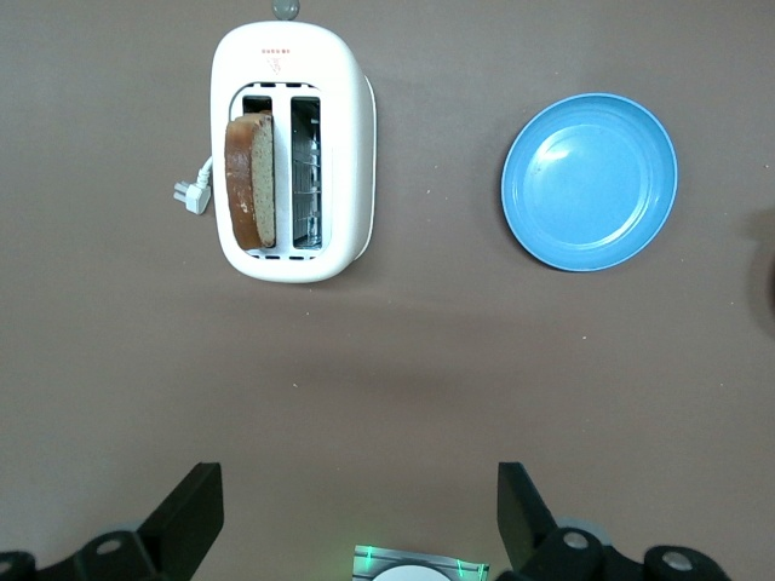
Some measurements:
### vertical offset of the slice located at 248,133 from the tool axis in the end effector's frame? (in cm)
up 16.4

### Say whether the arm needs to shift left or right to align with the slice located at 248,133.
left

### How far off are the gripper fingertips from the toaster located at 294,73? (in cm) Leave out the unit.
33.7

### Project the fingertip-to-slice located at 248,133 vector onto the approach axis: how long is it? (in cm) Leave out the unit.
18.9

